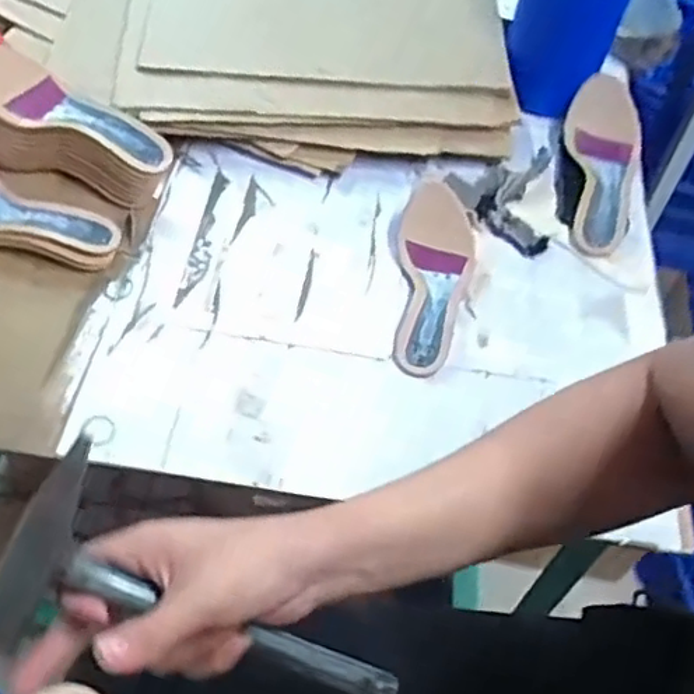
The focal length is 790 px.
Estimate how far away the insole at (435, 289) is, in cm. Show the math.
Edge pixels: (433, 176), (433, 375)
Real size ~ 20.2 cm
Size in the image = 375 - 176 = 199 px
Distance from the camera = focal length * real size / size in the image = 790 * 20.2 / 199 = 80.2 cm
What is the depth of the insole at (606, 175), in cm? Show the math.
Edge pixels: (602, 72), (601, 256)
Real size ~ 21.0 cm
Size in the image = sqrt((602 - 601)**2 + (256 - 72)**2) = 184 px
Distance from the camera = focal length * real size / size in the image = 790 * 21.0 / 184 = 90.2 cm
